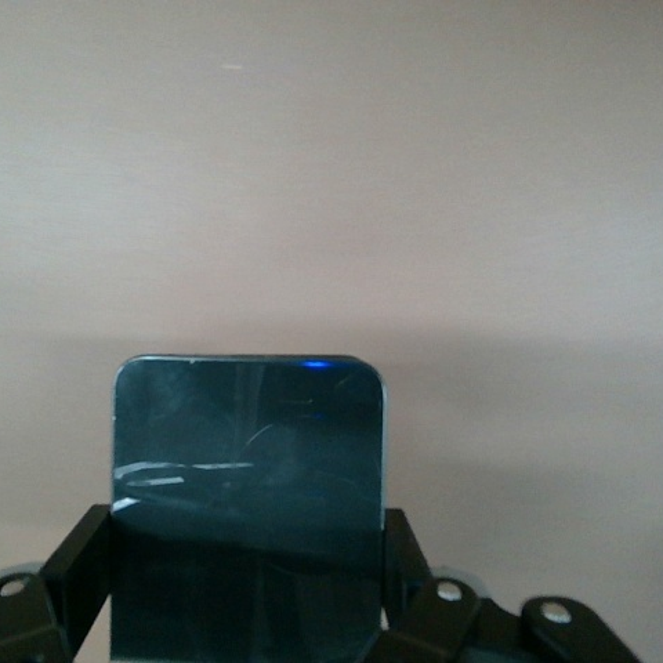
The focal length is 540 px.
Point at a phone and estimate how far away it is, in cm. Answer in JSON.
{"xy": [247, 468], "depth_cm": 14.8}
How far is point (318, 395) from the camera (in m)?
0.148
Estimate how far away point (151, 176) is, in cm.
22.9
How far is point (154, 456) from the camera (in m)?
0.149
